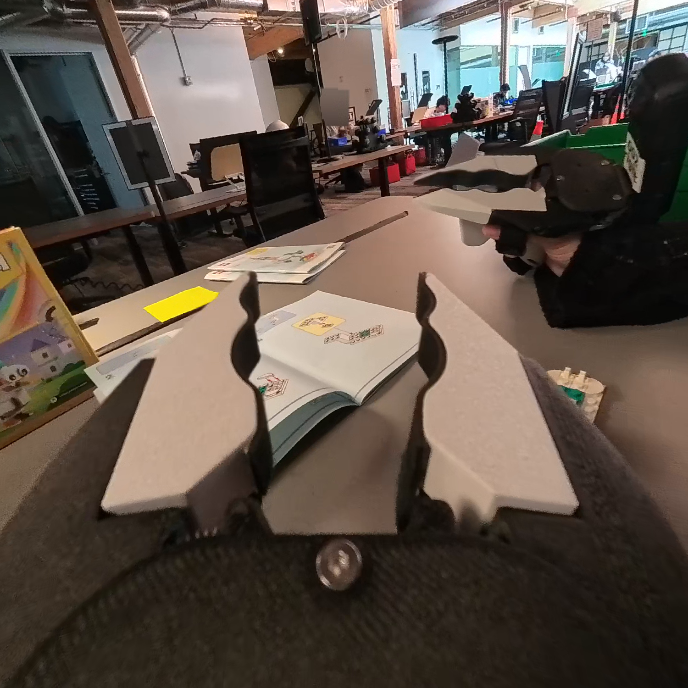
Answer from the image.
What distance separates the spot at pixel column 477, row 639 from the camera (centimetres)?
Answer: Maybe 4.7cm.
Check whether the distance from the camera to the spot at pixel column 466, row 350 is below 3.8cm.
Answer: Nope.
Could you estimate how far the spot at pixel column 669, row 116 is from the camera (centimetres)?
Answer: Somewhere near 21.4cm.
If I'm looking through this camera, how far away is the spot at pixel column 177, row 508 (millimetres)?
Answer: Maybe 63mm.
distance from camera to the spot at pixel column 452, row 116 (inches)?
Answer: Roughly 162.8in.
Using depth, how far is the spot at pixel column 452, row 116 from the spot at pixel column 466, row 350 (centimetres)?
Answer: Roughly 502.5cm.
